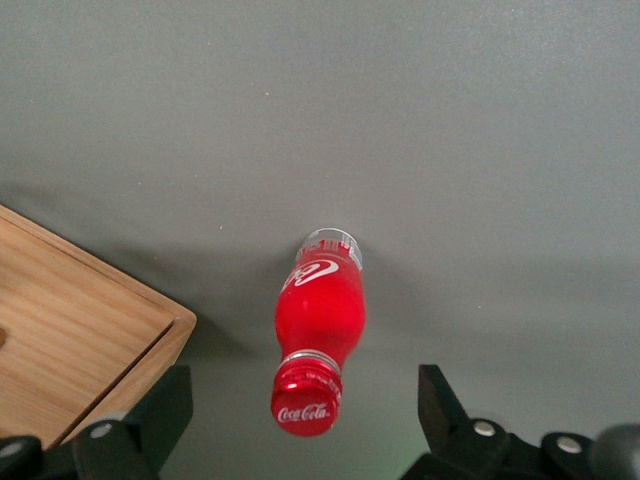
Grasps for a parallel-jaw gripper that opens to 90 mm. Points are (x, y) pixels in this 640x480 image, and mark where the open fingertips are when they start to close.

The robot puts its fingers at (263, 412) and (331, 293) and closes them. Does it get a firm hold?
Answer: Yes

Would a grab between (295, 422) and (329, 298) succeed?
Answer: Yes

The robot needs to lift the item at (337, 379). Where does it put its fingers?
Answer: [[256, 356], [364, 370]]

